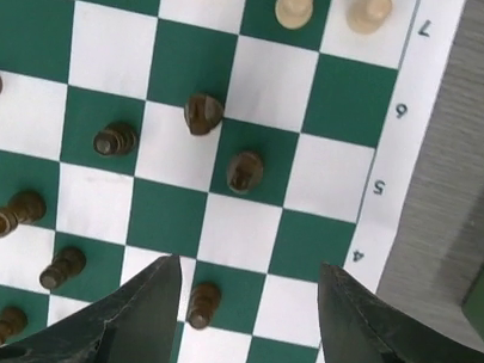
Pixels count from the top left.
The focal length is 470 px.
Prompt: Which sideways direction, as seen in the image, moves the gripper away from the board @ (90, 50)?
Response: right

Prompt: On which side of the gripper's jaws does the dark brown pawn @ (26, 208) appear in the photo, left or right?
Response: left

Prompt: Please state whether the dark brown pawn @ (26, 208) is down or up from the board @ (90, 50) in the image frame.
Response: down

